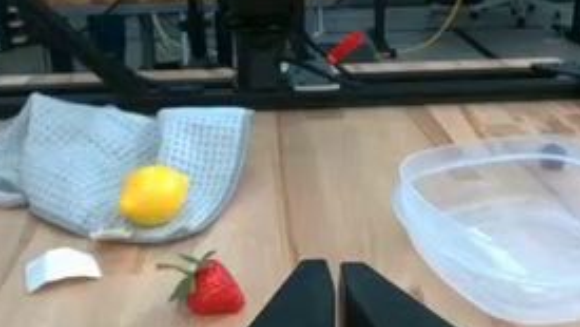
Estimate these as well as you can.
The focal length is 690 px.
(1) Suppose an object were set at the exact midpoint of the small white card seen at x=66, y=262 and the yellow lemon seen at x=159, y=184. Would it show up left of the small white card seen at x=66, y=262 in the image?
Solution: No
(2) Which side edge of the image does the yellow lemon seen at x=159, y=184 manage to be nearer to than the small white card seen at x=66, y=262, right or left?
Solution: Right
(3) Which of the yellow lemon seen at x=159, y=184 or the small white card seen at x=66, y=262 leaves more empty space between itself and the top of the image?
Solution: The small white card
